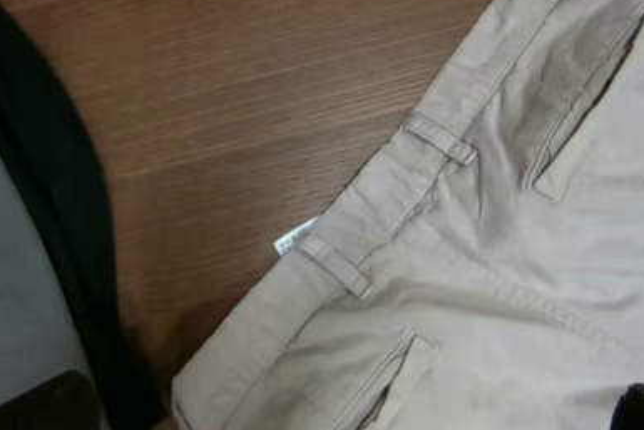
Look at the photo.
what depth is the black garment seen at [10, 84] at 312 millimeters
Is the black garment seen at [10, 84] on the gripper's right or left side? Left
Teleop check: in the wrist view, should I jog up or down to line up with the black garment seen at [10, 84], and how far? 1 millimeter up
